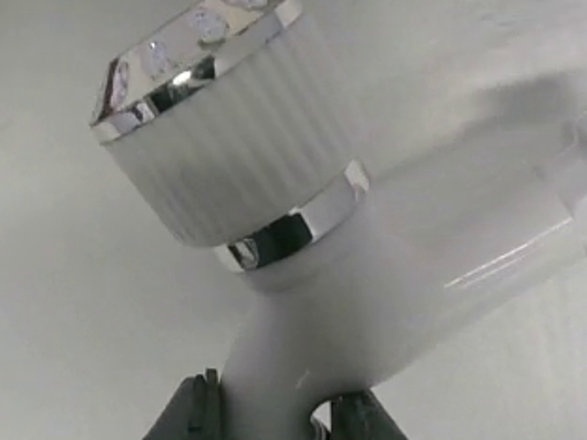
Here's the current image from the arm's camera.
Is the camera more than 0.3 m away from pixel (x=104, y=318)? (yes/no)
no
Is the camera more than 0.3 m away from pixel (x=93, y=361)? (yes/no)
no
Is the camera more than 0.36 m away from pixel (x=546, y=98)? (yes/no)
no
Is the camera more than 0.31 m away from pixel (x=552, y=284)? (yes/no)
no
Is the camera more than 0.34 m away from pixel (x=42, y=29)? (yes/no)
no
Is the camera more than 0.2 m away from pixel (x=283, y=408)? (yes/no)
no
